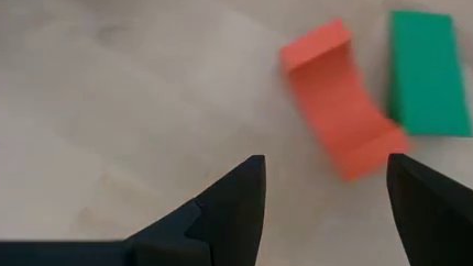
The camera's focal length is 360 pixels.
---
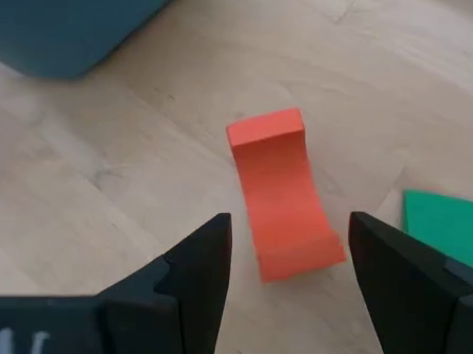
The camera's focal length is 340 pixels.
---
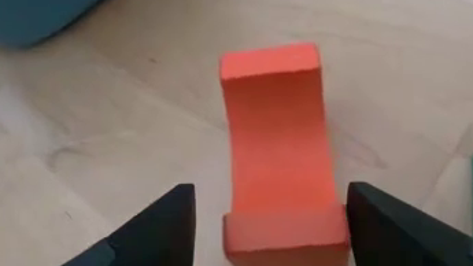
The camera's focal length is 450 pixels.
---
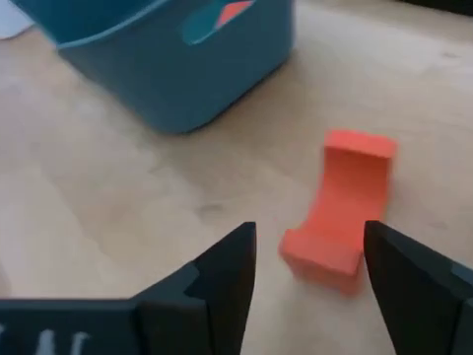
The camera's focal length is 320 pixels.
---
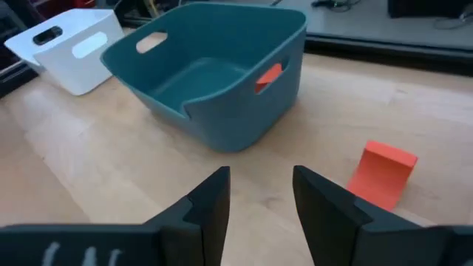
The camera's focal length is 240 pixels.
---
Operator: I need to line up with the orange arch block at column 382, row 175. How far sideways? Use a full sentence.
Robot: The side offset from the fingertips to the orange arch block at column 382, row 175 works out to 8cm to the right.
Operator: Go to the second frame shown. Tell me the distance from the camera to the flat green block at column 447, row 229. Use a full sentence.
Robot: Along the camera's viewing axis, the flat green block at column 447, row 229 is 13cm out.
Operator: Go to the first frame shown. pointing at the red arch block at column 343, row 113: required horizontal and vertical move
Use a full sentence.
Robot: The in-plane displacement between the gripper axis and the red arch block at column 343, row 113 amounts to 1cm to the right and 0cm up.
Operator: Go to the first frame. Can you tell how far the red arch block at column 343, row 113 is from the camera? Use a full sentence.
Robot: The red arch block at column 343, row 113 lies at roughly 14cm from the camera.
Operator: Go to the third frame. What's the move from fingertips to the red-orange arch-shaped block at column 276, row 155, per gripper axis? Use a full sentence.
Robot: Reaching the red-orange arch-shaped block at column 276, row 155 means the fingers travel 0cm to the right, 0cm up and 2cm forward.
